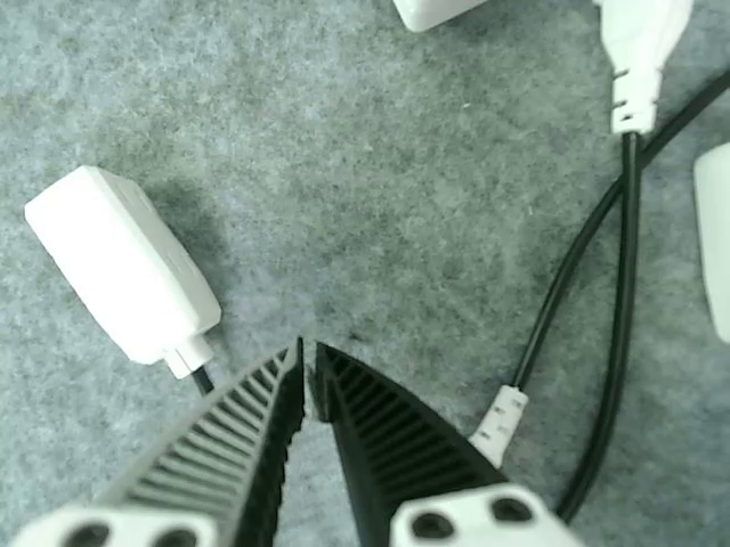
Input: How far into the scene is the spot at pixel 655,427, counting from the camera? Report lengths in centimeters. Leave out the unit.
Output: 13.8
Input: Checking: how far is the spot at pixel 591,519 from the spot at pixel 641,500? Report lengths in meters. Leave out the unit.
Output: 0.014
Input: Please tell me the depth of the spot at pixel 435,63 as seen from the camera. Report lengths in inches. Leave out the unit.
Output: 5.6
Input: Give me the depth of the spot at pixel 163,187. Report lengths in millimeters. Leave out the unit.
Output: 152
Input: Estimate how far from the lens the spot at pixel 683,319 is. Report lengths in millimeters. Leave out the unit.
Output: 137
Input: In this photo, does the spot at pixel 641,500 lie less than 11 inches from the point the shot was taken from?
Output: yes
